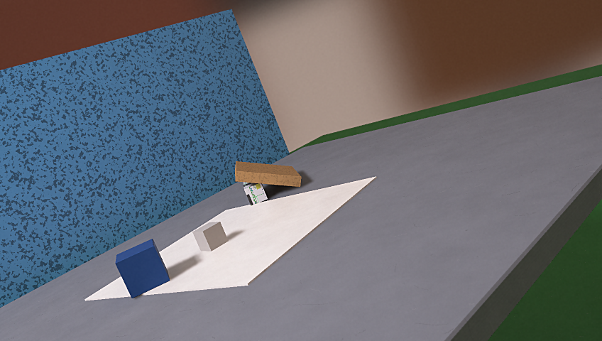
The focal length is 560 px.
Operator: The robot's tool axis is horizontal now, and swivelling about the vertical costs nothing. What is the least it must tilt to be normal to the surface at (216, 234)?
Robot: 0 degrees
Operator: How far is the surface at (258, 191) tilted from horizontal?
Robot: 90 degrees
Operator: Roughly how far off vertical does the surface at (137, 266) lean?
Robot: 0 degrees
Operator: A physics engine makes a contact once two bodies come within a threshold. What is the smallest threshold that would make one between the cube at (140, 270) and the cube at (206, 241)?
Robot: 0.062 m
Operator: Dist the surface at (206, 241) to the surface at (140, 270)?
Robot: 0.110 m
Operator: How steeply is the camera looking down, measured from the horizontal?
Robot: 9 degrees
